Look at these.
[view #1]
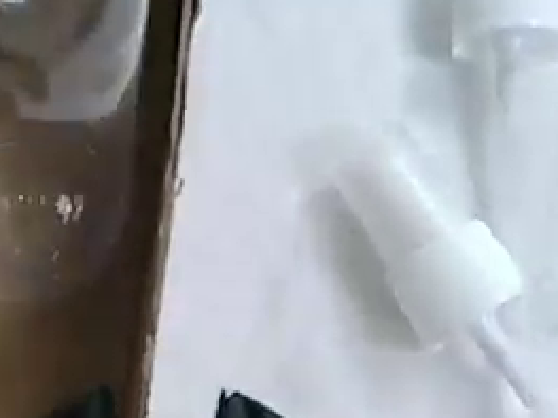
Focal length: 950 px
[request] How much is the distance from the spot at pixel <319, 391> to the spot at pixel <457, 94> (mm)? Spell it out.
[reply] seventy-two millimetres
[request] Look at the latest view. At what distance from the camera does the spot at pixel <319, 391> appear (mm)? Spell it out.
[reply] one hundred ninety-one millimetres
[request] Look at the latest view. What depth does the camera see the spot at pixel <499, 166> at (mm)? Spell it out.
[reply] two hundred nine millimetres
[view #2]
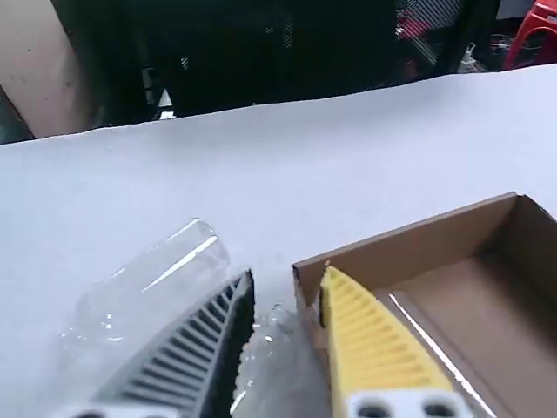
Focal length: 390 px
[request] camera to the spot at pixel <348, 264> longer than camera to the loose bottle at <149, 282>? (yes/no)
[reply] no
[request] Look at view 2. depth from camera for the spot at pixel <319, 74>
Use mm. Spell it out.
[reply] five hundred fifty-eight millimetres
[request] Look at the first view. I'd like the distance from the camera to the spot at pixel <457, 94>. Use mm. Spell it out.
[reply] two hundred fourteen millimetres
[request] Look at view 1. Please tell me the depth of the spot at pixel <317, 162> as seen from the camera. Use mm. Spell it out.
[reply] two hundred six millimetres
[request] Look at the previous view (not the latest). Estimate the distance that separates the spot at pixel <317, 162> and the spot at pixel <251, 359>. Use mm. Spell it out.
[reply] forty-five millimetres
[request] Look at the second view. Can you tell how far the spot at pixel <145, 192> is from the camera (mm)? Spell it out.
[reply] three hundred forty-eight millimetres
